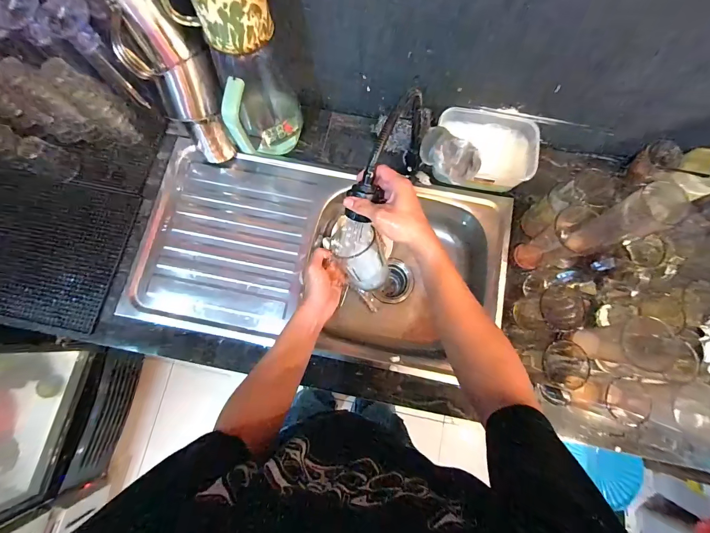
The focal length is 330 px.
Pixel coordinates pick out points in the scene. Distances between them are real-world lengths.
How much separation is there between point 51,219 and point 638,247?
4.149ft

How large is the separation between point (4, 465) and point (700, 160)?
6.600ft

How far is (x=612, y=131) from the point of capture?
2.185ft

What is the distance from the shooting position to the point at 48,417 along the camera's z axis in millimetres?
1145

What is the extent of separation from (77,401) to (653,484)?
204.1 centimetres

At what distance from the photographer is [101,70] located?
598mm

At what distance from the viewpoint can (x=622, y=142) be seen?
0.679m

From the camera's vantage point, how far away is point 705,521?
96.4 centimetres

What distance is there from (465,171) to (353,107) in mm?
293

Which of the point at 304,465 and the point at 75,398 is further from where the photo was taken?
the point at 75,398

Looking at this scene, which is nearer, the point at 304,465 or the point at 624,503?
the point at 304,465

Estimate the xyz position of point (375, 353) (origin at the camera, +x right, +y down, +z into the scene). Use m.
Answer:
(0.041, 0.170, 0.643)

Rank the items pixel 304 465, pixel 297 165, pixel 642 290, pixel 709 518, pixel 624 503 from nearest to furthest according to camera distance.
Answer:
1. pixel 304 465
2. pixel 642 290
3. pixel 297 165
4. pixel 709 518
5. pixel 624 503

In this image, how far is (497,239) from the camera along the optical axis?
0.697 metres

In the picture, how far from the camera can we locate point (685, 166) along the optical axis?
0.659 m

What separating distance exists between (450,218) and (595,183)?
12.94 inches

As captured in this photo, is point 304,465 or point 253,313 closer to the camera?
point 304,465

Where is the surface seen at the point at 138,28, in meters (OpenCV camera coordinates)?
(-0.329, -0.361, 0.505)

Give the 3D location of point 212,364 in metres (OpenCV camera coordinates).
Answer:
(-0.276, 0.190, 0.643)

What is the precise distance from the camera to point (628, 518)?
117.5 centimetres

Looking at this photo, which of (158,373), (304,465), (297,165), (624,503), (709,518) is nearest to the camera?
(304,465)

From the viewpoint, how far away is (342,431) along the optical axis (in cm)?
52.6

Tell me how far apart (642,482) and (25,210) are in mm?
1988
